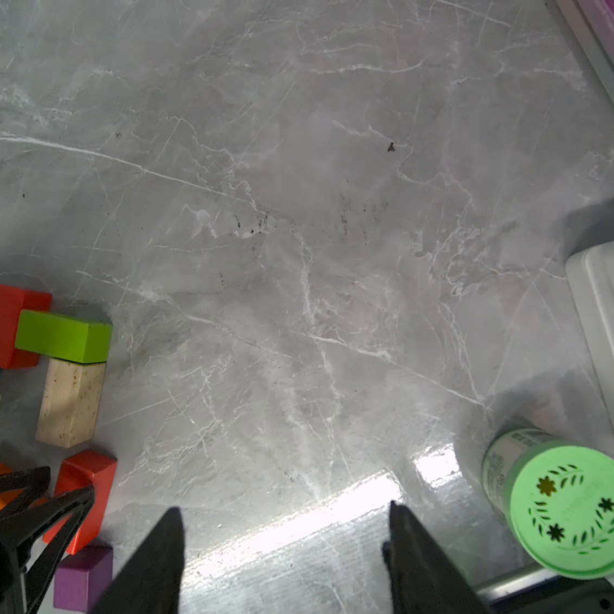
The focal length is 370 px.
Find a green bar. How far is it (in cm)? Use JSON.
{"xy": [62, 336], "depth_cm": 28.3}
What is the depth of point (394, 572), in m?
0.08
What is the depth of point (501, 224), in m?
0.26
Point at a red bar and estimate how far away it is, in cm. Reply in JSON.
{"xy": [98, 496], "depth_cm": 28.9}
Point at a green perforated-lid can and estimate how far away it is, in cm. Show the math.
Pixel: (570, 509)
Endpoints: (537, 562), (583, 446)
Apparent size = sqrt((583 - 537)^2 + (562 - 446)^2) = 125 px
Physical size ≈ 6.6 cm
Distance from the camera = focal length * physical size / apparent size = 370 * 6.6 / 125 = 19.5 cm
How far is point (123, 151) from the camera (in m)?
0.31
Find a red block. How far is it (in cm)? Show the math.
Pixel: (8, 328)
Endpoints: (6, 368), (23, 289)
Apparent size = sqrt((23 - 6)^2 + (368 - 289)^2) = 81 px
Physical size ≈ 6.1 cm
Distance from the camera = focal length * physical size / apparent size = 370 * 6.1 / 81 = 27.9 cm
